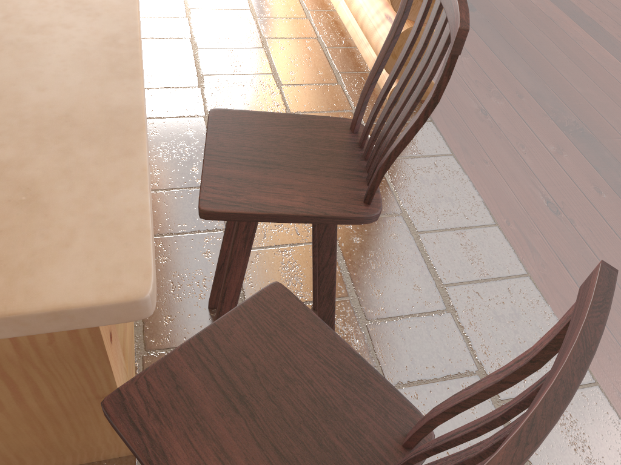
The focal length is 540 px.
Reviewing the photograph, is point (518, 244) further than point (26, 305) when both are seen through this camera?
Yes

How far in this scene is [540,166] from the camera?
2.88 metres

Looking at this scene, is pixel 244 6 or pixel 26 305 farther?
pixel 244 6

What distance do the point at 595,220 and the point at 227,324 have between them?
2.28 metres

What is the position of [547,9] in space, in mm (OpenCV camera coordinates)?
(1910, -1798, 4339)

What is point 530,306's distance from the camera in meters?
2.22

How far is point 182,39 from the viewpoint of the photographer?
3.33 m

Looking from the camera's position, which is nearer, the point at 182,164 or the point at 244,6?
the point at 182,164

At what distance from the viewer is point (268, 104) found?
2965 mm

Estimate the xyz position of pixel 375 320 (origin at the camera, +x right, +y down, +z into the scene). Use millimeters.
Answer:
(249, 340, 2073)

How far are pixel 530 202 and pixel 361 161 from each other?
63.9 inches

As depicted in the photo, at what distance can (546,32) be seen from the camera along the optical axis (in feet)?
13.3

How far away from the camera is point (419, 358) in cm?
198

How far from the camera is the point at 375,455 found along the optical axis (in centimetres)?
86

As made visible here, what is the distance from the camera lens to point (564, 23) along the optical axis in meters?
4.19

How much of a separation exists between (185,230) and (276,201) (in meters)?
1.14

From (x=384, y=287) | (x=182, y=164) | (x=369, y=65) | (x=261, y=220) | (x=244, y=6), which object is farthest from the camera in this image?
(x=244, y=6)

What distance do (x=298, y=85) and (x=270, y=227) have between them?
1.16 m

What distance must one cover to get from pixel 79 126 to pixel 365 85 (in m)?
0.83

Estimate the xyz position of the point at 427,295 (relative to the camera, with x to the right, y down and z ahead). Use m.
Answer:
(0.48, 0.26, 2.19)

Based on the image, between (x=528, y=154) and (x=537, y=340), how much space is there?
4.07 ft

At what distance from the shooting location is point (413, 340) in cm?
203

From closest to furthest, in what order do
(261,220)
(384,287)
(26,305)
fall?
(26,305) → (261,220) → (384,287)
